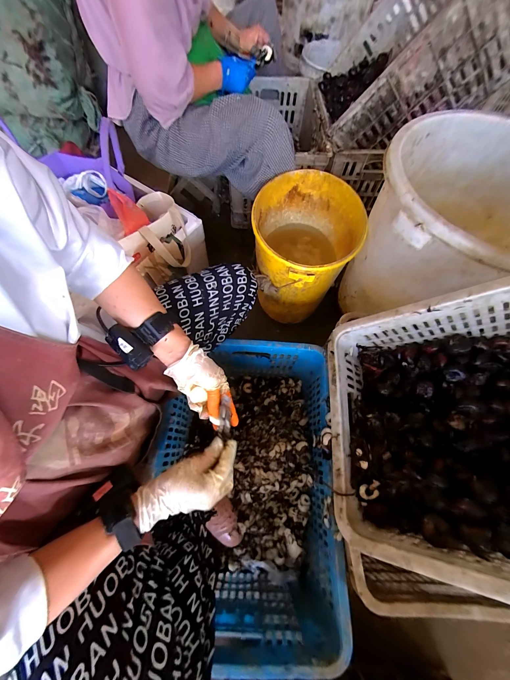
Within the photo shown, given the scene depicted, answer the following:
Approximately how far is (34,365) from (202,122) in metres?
0.81

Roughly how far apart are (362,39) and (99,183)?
2.813 feet

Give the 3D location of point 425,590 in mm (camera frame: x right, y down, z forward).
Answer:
(281, 415, 411)

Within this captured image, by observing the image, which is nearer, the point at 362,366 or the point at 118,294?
the point at 118,294

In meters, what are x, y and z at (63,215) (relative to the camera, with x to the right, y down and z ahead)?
(-0.202, -0.130, 0.261)

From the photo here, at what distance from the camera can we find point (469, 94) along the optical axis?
0.62m

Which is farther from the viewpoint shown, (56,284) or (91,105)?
(91,105)

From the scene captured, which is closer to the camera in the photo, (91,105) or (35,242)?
(35,242)

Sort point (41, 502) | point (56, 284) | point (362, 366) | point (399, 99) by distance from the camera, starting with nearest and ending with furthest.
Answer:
point (56, 284), point (41, 502), point (362, 366), point (399, 99)

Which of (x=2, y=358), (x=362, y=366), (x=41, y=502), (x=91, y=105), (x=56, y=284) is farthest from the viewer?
(x=91, y=105)

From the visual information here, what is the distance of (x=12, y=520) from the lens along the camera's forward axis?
288 millimetres

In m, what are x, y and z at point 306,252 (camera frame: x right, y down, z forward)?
(0.173, -0.296, 0.837)

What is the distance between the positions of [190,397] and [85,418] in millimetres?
143

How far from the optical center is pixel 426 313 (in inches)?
15.56

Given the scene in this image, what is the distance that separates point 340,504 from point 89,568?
33.3 centimetres

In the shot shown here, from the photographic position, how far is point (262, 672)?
0.35 meters

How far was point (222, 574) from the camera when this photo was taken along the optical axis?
580 millimetres

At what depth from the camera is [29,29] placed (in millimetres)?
923

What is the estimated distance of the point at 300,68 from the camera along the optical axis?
106.7 centimetres

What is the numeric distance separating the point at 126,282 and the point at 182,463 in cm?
27.8

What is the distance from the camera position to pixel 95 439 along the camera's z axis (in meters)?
0.34

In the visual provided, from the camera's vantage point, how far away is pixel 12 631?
0.22m

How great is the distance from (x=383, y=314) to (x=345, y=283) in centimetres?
41.2
